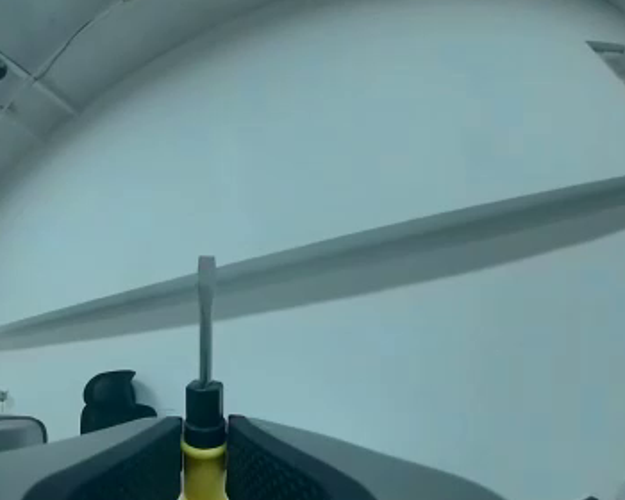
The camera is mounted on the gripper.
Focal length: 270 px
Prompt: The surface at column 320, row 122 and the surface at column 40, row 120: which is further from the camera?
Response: the surface at column 40, row 120

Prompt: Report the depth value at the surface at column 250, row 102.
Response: approximately 113.5 cm

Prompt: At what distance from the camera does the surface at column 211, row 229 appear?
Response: approximately 93.9 cm

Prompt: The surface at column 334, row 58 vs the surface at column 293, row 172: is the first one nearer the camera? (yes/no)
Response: no

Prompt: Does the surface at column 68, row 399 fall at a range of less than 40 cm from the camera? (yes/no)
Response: no

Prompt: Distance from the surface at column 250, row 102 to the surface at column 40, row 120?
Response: approximately 185.9 cm

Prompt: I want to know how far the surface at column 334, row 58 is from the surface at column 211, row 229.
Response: approximately 95.6 cm

